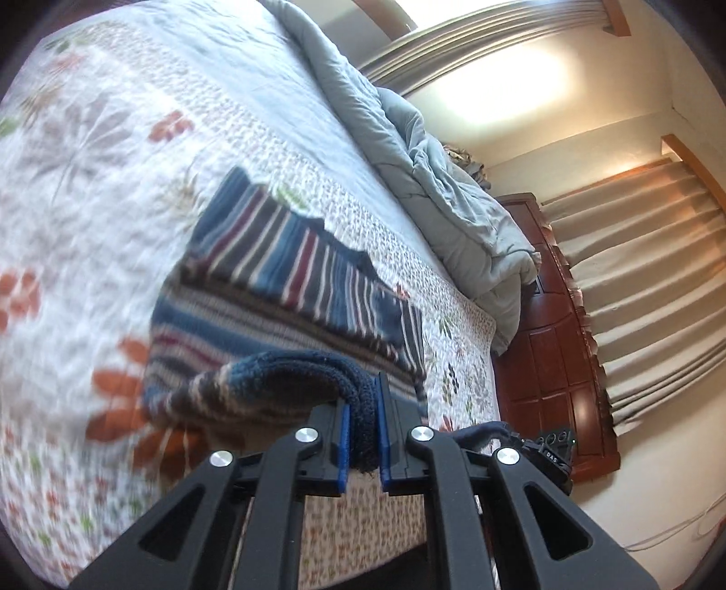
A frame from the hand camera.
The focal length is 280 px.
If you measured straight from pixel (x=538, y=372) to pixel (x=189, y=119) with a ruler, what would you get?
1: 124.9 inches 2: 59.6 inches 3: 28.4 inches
2
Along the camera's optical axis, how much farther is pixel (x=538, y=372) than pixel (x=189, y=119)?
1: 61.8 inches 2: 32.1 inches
2
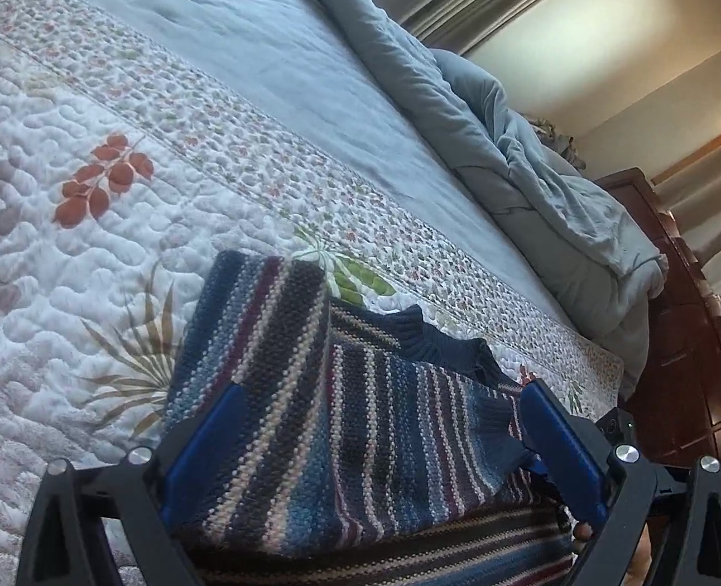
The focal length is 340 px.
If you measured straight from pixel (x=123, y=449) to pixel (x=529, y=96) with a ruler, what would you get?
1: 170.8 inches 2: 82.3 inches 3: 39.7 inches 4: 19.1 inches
2
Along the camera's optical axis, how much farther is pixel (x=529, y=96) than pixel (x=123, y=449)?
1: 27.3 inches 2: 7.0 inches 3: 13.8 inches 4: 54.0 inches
4
